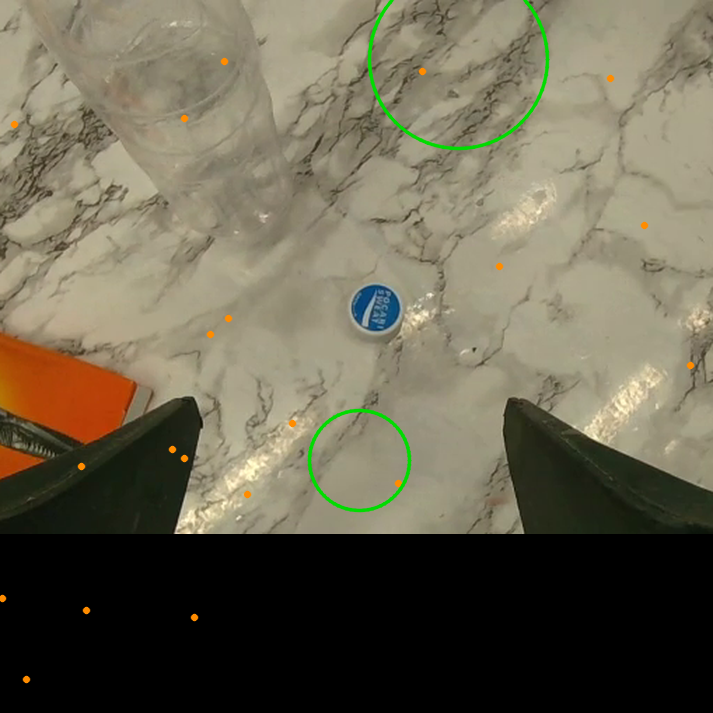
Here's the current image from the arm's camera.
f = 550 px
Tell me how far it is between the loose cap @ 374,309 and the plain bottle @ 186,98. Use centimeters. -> 13.5 centimeters
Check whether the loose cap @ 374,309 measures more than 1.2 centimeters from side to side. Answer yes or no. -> yes
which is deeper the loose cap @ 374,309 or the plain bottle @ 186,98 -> the loose cap
